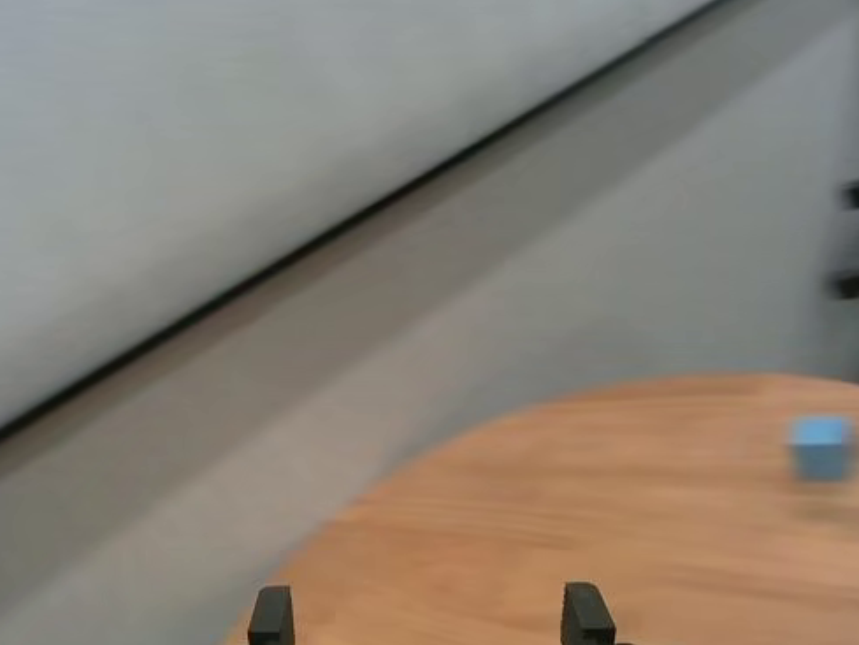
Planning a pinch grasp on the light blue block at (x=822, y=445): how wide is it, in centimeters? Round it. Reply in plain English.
In reality, the light blue block at (x=822, y=445) is 4 cm wide.

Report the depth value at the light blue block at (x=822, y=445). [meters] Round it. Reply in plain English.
The camera sees the light blue block at (x=822, y=445) at a depth of 0.44 m.

